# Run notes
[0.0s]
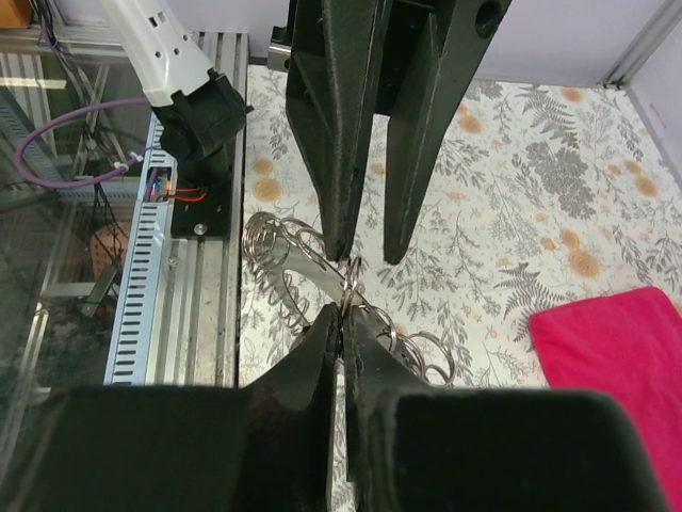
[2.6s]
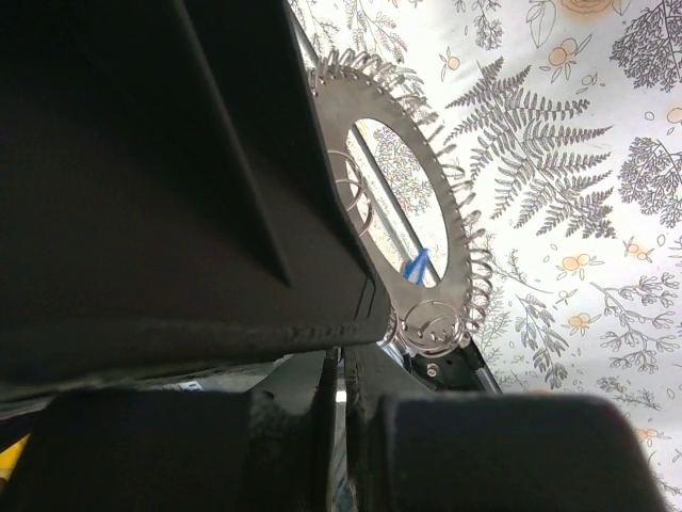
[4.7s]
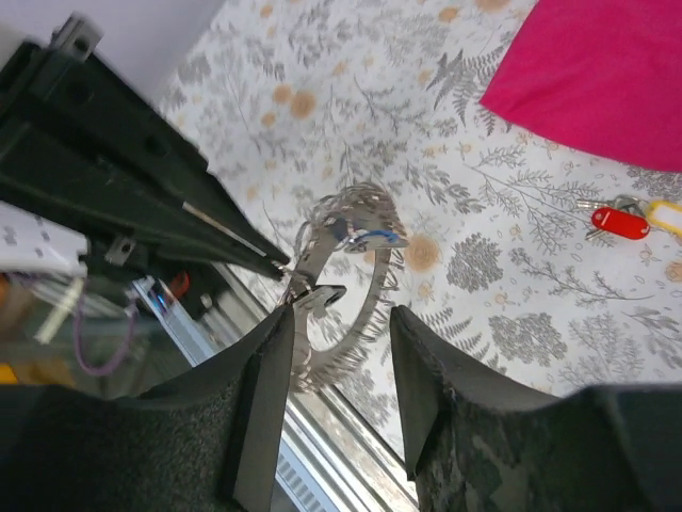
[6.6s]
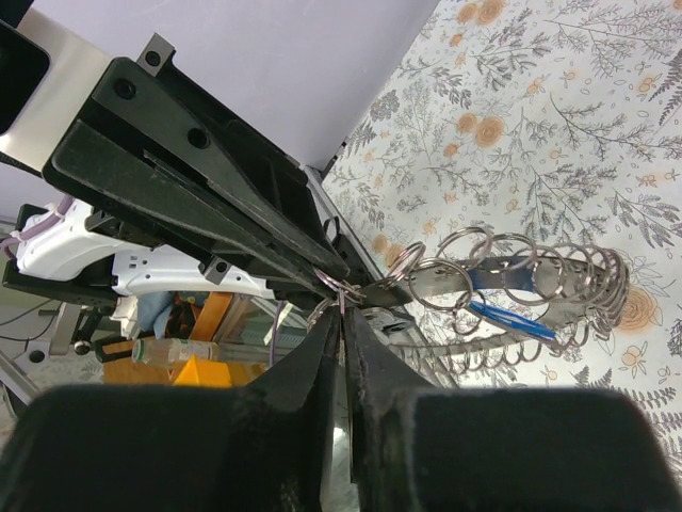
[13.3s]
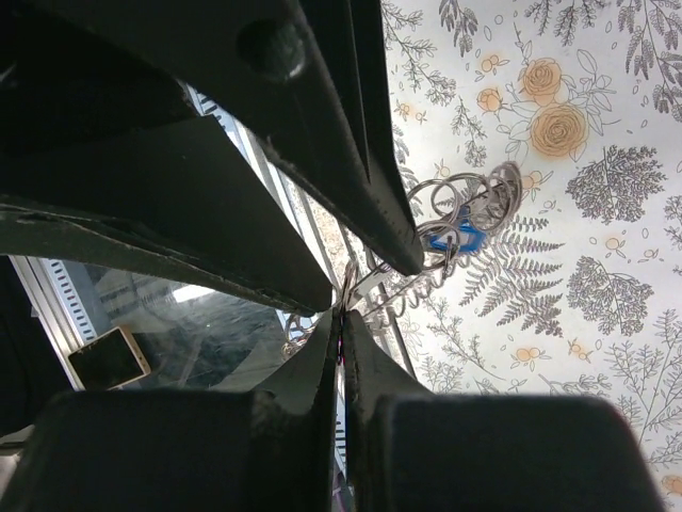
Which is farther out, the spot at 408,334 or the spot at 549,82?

The spot at 408,334

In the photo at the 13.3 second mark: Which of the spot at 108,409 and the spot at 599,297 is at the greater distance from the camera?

The spot at 599,297

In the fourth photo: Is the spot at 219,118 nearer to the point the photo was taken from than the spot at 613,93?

Yes

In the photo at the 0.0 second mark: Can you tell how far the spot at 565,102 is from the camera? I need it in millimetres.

745mm

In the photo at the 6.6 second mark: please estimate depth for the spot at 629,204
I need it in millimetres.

377mm

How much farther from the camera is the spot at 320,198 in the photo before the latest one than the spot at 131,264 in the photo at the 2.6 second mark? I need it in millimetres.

708mm

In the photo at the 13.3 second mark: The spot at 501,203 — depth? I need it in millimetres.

346mm

